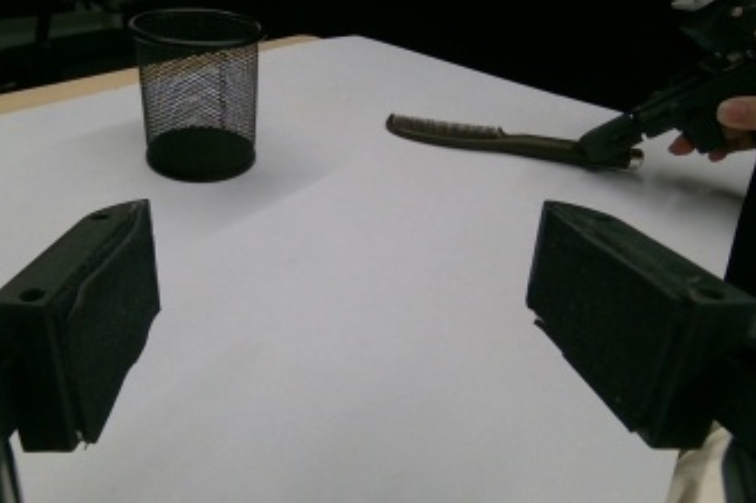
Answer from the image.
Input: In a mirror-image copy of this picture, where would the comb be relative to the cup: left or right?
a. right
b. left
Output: b
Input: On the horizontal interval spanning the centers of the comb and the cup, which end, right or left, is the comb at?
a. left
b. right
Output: b
